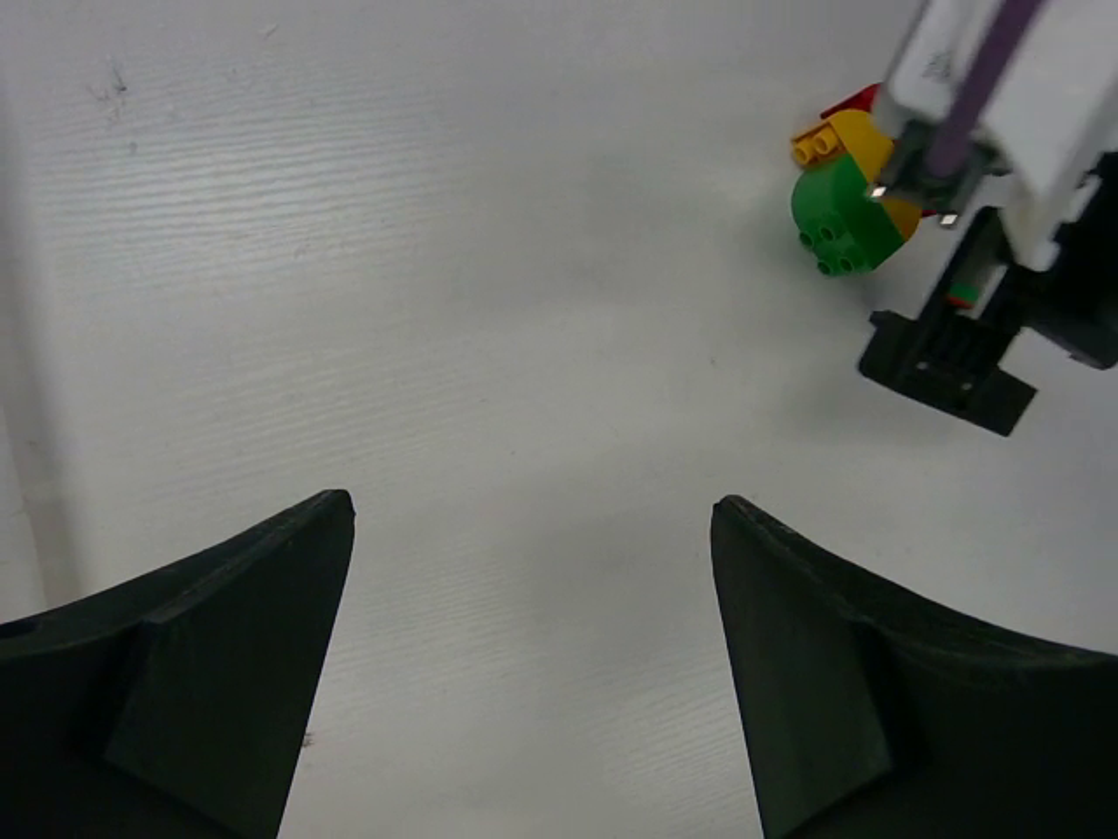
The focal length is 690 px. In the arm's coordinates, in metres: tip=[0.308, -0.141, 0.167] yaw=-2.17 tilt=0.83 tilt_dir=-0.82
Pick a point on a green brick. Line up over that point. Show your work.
Green brick: pixel (848, 231)
Going straight down, the gripper lands at: (461, 444)
Error right in the image ≈ 0.157 m
Error up in the image ≈ 0.091 m
Image right, in the arm's axes = (cos(yaw), sin(yaw)) = (cos(-2.17), sin(-2.17)) = (-0.564, -0.826)
Image up, in the arm's axes = (-sin(yaw), cos(yaw)) = (0.826, -0.564)
Move = error right × image right + error up × image up = 0.157 × (-0.564, -0.826) + 0.091 × (0.826, -0.564) = (-0.013, -0.181) m
New position = tip + move = (0.308, -0.141) + (-0.013, -0.181) = (0.295, -0.322) m
Length of the move = √((-0.013)² + (-0.181)²) = 0.181 m
Already lined up (within 0.02 m)? 0.181 ≥ 0.02, so no
